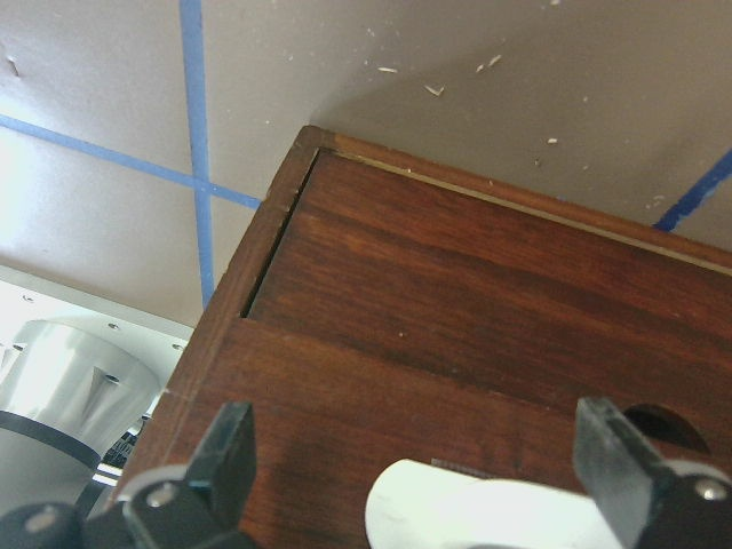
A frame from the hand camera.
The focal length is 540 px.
- Estimate the distance between the camera and the handle @ (458, 508). (in inches) Round it. Leave out the unit.
= 7
- Determine whether the point at (62, 280) is positioned at a distance of less than 10 inches from the camera. True or false?
= false
- I'm wondering how far the handle @ (458, 508) is from the point at (137, 189). (in inches) Round it. Leave out the unit.
= 11
- Checking: how far is the point at (236, 77) from my camera right now? (in inches) Round it. Leave out the unit.
= 10
- distance from camera to the point at (14, 281)? (in inches) Round it. Leave out the unit.
= 18
- Please determine whether the point at (456, 294) is closer to the camera than the point at (137, 189). True or false?
= true
- Give me the range from the camera to the point at (34, 117). (in inches) Round it. Leave out the unit.
= 12
- Work out how far the point at (86, 122) is from the camera's viewpoint. (in inches) Round it. Leave out the unit.
= 12
